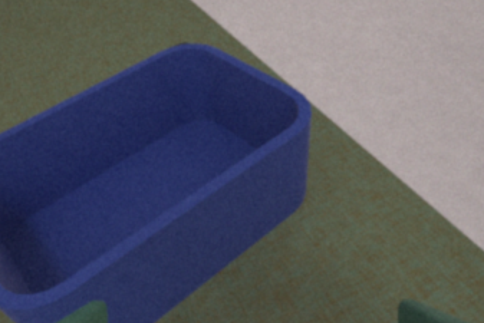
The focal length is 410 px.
Does the bin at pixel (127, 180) lie closer than 10 centimetres to the tips of the claw?
a: No b: Yes
Answer: a
Does the spot at pixel (329, 175) lie closer than 40 centimetres to the tips of the claw?
a: No b: Yes
Answer: b
Does the spot at pixel (175, 66) lie closer than 40 centimetres to the tips of the claw?
a: Yes b: No
Answer: a
